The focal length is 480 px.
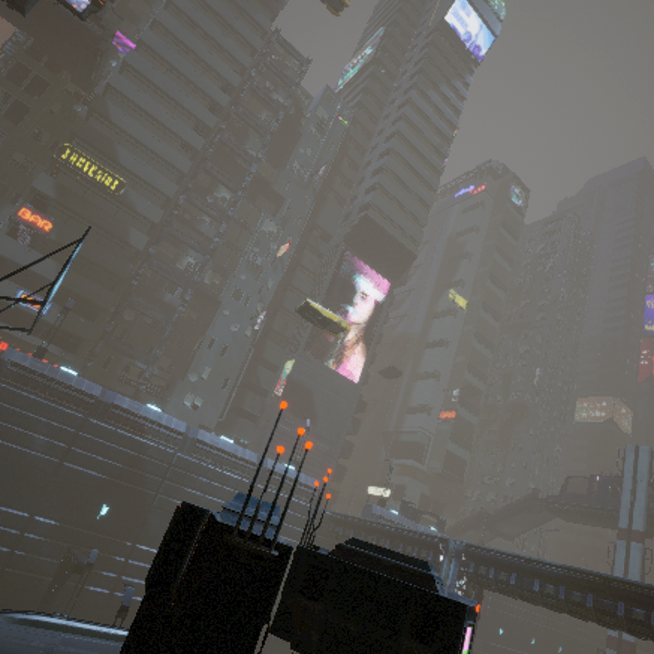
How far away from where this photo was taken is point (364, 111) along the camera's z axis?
69.0m

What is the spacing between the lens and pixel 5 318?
3682 centimetres

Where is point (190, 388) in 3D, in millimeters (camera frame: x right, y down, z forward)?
(-12933, 6006, 46223)

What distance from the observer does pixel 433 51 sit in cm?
6962

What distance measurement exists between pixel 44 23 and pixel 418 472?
6651cm

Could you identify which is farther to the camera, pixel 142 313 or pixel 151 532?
pixel 142 313

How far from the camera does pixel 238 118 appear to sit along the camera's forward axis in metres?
54.8

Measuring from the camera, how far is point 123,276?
41.7 m

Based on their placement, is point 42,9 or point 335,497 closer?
point 42,9

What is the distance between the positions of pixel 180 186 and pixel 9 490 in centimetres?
3221

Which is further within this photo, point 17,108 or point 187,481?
point 17,108

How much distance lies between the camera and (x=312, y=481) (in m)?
38.4

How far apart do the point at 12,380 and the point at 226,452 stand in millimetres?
13847

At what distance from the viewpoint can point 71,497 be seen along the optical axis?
2851 cm

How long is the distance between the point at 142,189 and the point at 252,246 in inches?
476

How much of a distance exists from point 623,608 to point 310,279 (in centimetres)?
4581

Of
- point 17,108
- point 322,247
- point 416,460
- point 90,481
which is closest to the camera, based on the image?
point 90,481

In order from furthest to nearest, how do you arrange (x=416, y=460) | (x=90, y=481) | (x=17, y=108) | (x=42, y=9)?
(x=416, y=460) > (x=17, y=108) > (x=42, y=9) > (x=90, y=481)

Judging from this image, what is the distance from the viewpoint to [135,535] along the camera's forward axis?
30001mm

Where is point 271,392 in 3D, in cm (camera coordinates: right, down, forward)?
(-596, 734, 5234)

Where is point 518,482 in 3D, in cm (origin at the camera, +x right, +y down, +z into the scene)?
(3202, 2607, 7680)

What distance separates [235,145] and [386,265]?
22.2 metres

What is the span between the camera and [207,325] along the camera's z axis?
1967 inches
